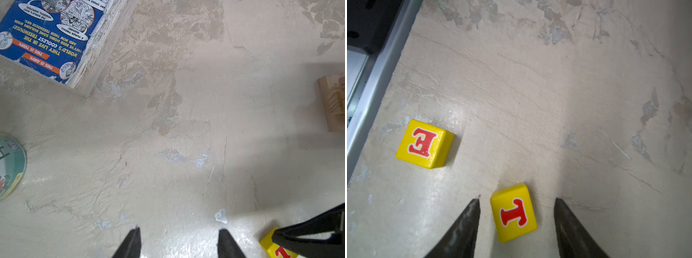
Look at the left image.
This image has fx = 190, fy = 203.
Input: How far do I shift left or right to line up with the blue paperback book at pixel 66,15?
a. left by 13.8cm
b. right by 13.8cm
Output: a.
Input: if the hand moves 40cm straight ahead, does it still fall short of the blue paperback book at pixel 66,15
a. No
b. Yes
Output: a.
